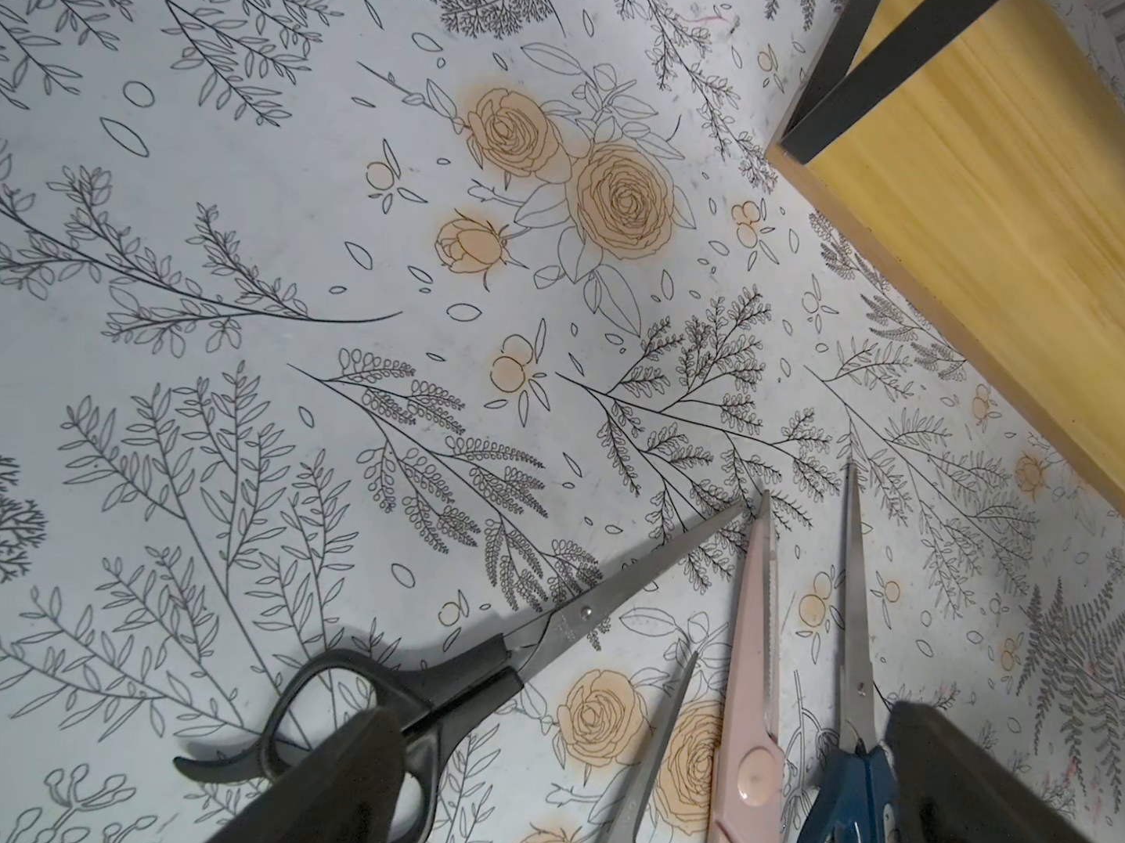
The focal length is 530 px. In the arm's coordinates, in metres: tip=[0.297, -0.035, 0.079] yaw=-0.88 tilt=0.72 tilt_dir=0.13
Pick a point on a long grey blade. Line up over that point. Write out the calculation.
Long grey blade: pixel (554, 630)
Where the gripper would land: (538, 640)
Gap right in the picture ~ 0.005 m
Gap up in the picture ~ 0.003 m
Picture right, in the arm's axes = (cos(yaw), sin(yaw)) = (cos(-0.88), sin(-0.88)) = (0.637, -0.771)
Picture up, in the arm's axes = (-sin(yaw), cos(yaw)) = (0.771, 0.637)
Move = gap right * picture right + gap up * picture up = 0.005 * (0.637, -0.771) + 0.003 * (0.771, 0.637) = (0.005, -0.002) m
Goal = tip + move = (0.297, -0.035) + (0.005, -0.002) = (0.302, -0.037) m
Length of the move = sqrt(0.005**2 + (-0.002)**2) = 0.005 m
Lined up already (within 0.02 m)? 0.005 < 0.02, so yes
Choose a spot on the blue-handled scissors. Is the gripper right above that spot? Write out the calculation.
Blue-handled scissors: pixel (846, 819)
Where the gripper would land: (538, 640)
Gap right in the picture ~ 0.109 m
Gap up in the picture ~ -0.066 m
Picture right, in the arm's axes = (cos(yaw), sin(yaw)) = (cos(-0.88), sin(-0.88)) = (0.637, -0.771)
Picture up, in the arm's axes = (-sin(yaw), cos(yaw)) = (0.771, 0.637)
Move = gap right * picture right + gap up * picture up = 0.109 * (0.637, -0.771) + (-0.066) * (0.771, 0.637) = (0.019, -0.126) m
Goal = tip + move = (0.297, -0.035) + (0.019, -0.126) = (0.316, -0.161) m
Length of the move = sqrt(0.019**2 + (-0.126)**2) = 0.127 m
Lined up (within 0.02 m)? 0.127 >= 0.02, so no
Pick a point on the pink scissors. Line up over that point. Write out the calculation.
Pink scissors: pixel (747, 761)
Where the gripper would land: (538, 640)
Gap right in the picture ~ 0.070 m
Gap up in the picture ~ -0.042 m
Picture right, in the arm's axes = (cos(yaw), sin(yaw)) = (cos(-0.88), sin(-0.88)) = (0.637, -0.771)
Picture up, in the arm's axes = (-sin(yaw), cos(yaw)) = (0.771, 0.637)
Move = gap right * picture right + gap up * picture up = 0.070 * (0.637, -0.771) + (-0.042) * (0.771, 0.637) = (0.012, -0.081) m
Goal = tip + move = (0.297, -0.035) + (0.012, -0.081) = (0.309, -0.116) m
Length of the move = sqrt(0.012**2 + (-0.081)**2) = 0.082 m
Lined up already (within 0.02 m)? 0.082 >= 0.02, so no
